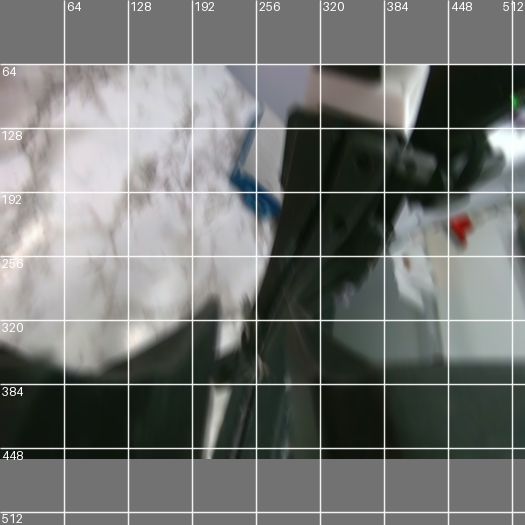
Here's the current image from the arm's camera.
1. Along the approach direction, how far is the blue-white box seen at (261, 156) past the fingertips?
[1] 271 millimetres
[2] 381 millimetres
2
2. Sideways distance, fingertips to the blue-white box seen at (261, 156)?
1 millimetre to the right
